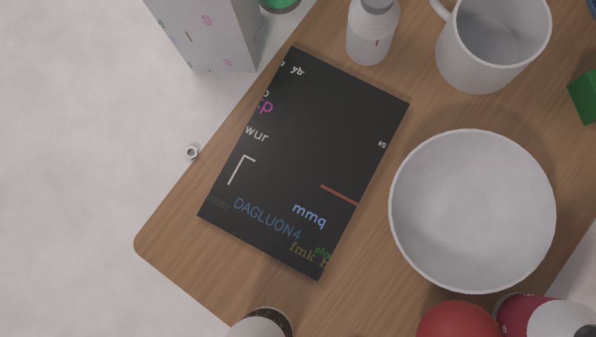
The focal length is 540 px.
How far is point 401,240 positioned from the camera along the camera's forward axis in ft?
1.710

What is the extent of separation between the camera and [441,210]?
557 millimetres

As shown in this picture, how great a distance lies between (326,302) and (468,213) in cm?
17.2

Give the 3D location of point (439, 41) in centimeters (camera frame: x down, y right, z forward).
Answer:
(-13.3, 14.9, 56.7)

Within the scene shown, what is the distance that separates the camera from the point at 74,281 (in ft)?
1.862

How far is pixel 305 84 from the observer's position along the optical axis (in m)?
0.577

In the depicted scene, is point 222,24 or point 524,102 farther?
point 524,102

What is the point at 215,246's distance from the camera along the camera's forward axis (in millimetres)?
566

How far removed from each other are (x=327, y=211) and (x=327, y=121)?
0.096 meters

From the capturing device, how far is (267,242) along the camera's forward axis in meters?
0.552

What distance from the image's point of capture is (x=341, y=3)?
1.977 feet

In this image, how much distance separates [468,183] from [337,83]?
17.2 cm

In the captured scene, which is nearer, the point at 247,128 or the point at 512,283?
the point at 512,283

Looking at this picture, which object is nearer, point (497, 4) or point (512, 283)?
point (512, 283)

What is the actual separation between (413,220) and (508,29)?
23.4 centimetres

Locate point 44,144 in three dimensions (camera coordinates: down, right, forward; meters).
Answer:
(-0.026, -0.278, 0.593)

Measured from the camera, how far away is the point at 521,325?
461 millimetres
